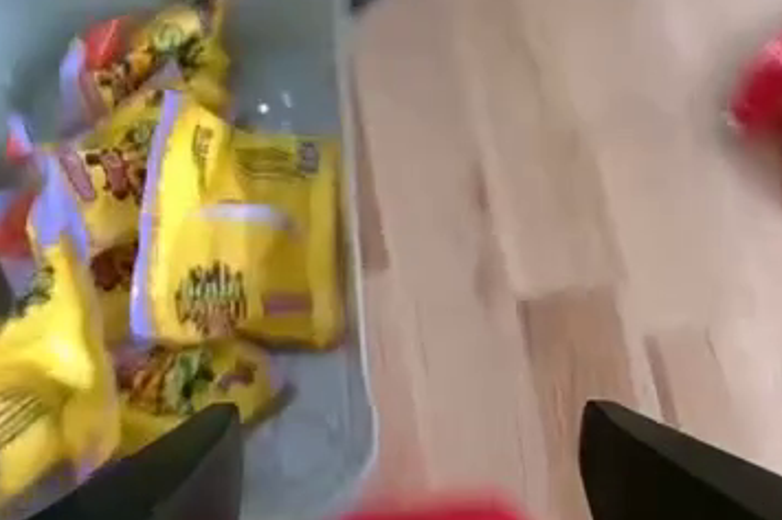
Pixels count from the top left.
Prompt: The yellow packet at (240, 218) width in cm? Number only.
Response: 6.9

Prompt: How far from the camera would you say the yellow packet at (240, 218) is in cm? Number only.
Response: 24.2

